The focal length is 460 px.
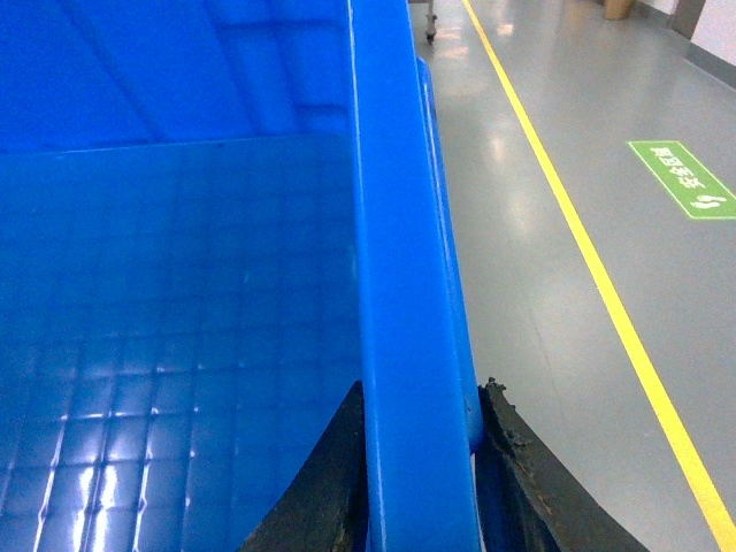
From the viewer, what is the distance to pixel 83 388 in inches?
9.18

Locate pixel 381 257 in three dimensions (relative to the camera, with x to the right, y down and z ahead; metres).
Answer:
(0.001, -0.005, 0.080)

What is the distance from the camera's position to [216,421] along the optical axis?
225 millimetres

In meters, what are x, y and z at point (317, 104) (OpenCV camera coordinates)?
(-0.035, -0.107, 0.270)

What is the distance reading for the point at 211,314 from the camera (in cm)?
24.7

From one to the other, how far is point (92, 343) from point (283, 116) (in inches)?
6.46

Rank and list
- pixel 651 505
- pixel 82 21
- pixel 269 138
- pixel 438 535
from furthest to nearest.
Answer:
pixel 651 505 → pixel 269 138 → pixel 82 21 → pixel 438 535

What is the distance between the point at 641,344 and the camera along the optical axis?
1406mm

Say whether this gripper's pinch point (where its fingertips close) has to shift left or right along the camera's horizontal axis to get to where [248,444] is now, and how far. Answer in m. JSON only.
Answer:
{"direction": "left", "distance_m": 0.070}

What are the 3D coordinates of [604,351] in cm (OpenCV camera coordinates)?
(68.2, 19.8, 137.3)

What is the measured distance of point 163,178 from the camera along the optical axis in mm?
276

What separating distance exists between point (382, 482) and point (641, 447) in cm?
131.3

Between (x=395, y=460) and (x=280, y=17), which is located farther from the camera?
(x=280, y=17)

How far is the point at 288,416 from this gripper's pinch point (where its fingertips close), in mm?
140

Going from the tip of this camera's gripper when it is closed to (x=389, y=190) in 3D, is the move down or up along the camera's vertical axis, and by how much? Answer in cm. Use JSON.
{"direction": "up", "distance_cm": 4.1}

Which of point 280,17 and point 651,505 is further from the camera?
point 651,505

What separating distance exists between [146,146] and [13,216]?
8.8 cm

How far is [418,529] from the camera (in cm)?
6.6

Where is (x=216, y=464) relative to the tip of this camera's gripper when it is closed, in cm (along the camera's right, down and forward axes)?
(-8.5, 6.2, 11.6)

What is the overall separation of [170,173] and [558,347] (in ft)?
4.331

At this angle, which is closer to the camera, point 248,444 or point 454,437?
point 454,437

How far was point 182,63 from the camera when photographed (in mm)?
225

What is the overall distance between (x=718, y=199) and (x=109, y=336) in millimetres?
2382

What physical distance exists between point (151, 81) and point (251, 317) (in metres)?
0.133

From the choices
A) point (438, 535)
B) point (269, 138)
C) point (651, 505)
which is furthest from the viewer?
point (651, 505)

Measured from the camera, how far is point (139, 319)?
246mm

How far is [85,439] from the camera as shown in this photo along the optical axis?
224 millimetres
